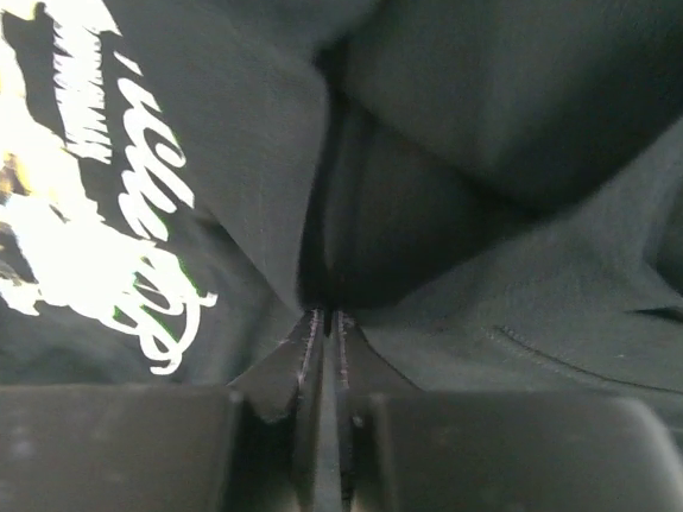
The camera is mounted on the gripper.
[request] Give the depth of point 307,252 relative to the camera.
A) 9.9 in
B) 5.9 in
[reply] B)
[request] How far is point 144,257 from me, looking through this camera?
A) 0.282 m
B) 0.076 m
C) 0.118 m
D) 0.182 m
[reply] D)
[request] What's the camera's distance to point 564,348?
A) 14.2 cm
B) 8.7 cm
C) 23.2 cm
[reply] A)
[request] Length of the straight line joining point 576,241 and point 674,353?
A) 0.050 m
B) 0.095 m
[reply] A)
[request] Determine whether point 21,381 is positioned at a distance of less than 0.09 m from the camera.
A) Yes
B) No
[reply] B)
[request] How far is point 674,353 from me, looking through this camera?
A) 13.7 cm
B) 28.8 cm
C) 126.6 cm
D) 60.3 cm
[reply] A)
